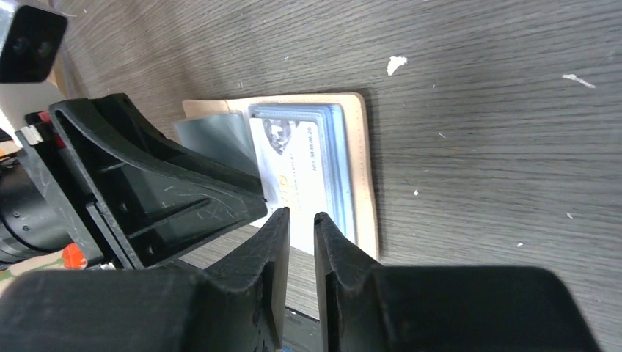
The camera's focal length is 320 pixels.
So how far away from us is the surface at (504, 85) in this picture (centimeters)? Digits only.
11.8
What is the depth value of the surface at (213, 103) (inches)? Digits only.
9.0
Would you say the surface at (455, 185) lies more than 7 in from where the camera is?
no
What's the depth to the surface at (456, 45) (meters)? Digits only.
0.122
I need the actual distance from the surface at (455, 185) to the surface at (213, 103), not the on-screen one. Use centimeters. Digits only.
17.1
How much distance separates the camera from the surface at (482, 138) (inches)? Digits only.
5.1
